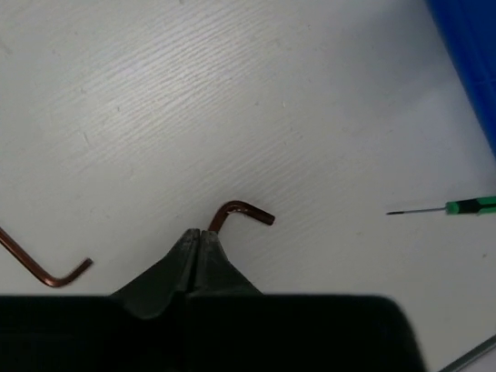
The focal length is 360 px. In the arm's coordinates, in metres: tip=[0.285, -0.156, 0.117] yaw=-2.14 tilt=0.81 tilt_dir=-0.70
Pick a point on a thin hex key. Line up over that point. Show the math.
Thin hex key: at (3, 239)
Where the gripper would land: (187, 209)
Gap right in the picture ≈ -0.124 m
Gap up in the picture ≈ -0.019 m
Picture right, in the arm's axes = (cos(yaw), sin(yaw)) = (cos(-2.14), sin(-2.14)) = (-0.539, -0.842)
Picture up, in the arm's axes = (-sin(yaw), cos(yaw)) = (0.842, -0.539)
Move = gap right · picture right + gap up · picture up = -0.124 · (-0.539, -0.842) + (-0.019) · (0.842, -0.539) = (0.051, 0.115) m
New position = tip + move = (0.285, -0.156) + (0.051, 0.115) = (0.336, -0.041) m
Distance to move = √(0.051² + 0.115²) = 0.126 m
Lined up already (within 0.02 m)? 0.126 ≥ 0.02, so no
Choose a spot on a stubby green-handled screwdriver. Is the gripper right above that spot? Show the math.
Stubby green-handled screwdriver: at (491, 204)
Where the gripper would land: (187, 209)
Gap right in the picture ≈ 0.229 m
Gap up in the picture ≈ 0.002 m
Picture right, in the arm's axes = (cos(yaw), sin(yaw)) = (cos(-2.14), sin(-2.14)) = (-0.539, -0.842)
Picture up, in the arm's axes = (-sin(yaw), cos(yaw)) = (0.842, -0.539)
Move = gap right · picture right + gap up · picture up = 0.229 · (-0.539, -0.842) + 0.002 · (0.842, -0.539) = (-0.122, -0.194) m
New position = tip + move = (0.285, -0.156) + (-0.122, -0.194) = (0.163, -0.350) m
Distance to move = √((-0.122)² + (-0.194)²) = 0.229 m
Lined up (within 0.02 m)? 0.229 ≥ 0.02, so no
